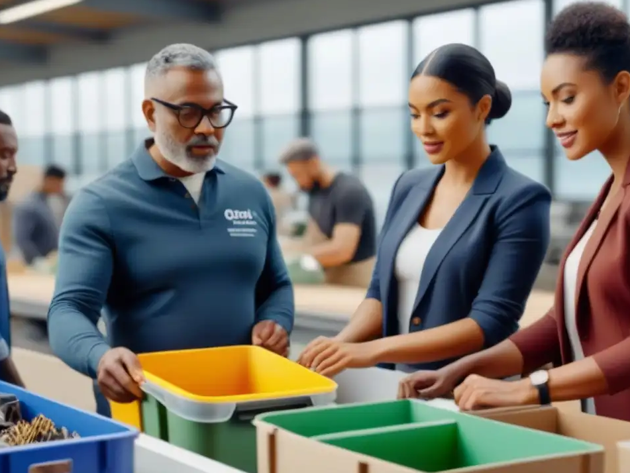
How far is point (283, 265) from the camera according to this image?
2152 millimetres

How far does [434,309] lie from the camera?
74.0 inches

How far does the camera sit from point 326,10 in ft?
37.4

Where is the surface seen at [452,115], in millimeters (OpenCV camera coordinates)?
(273, -241, 1797)

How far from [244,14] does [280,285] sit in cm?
1075

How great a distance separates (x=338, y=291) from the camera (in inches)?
172

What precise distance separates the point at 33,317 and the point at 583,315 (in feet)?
13.4

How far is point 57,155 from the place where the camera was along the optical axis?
59.1 ft

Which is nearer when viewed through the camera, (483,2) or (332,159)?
(483,2)

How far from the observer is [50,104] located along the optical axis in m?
17.2

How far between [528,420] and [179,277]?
88cm

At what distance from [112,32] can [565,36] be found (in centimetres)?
1374

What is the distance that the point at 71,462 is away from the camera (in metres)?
1.15

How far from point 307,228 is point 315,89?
7.14 m

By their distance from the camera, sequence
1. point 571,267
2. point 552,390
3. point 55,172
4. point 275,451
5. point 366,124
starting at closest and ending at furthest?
point 275,451
point 552,390
point 571,267
point 55,172
point 366,124

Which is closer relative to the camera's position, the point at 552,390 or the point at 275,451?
the point at 275,451

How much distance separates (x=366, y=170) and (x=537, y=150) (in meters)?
2.86

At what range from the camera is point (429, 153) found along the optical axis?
184 cm

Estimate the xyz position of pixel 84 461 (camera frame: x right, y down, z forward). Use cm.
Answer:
(-30, 29, 116)

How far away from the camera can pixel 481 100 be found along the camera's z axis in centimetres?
183

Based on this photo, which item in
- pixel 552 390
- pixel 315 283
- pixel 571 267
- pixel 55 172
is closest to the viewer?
pixel 552 390

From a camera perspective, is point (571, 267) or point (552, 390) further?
point (571, 267)

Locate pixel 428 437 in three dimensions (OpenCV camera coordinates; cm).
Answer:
(15, 26, 116)
